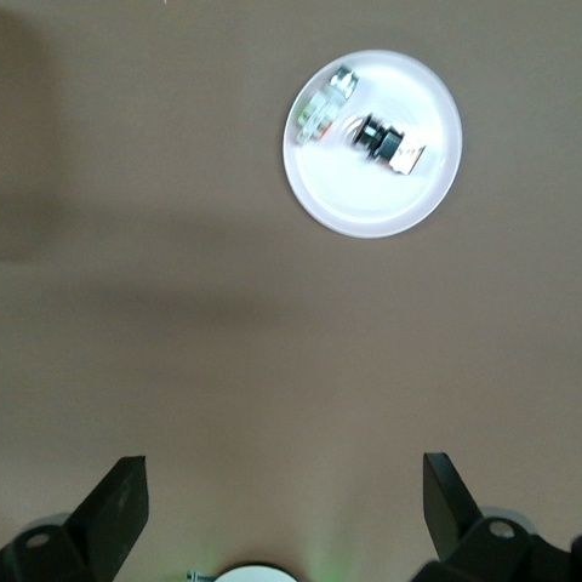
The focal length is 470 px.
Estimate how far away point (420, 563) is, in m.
0.646
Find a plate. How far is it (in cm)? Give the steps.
Position in the image: (375, 204)
Endpoints: (372, 50), (372, 238)
Span in pixels = 238 − 50 = 188 px
Actual span ≈ 18.9 cm
Distance = focal length × actual span / span in pixels = 470 × 18.9 / 188 = 47.2 cm
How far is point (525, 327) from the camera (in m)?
0.557
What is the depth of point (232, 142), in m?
0.496
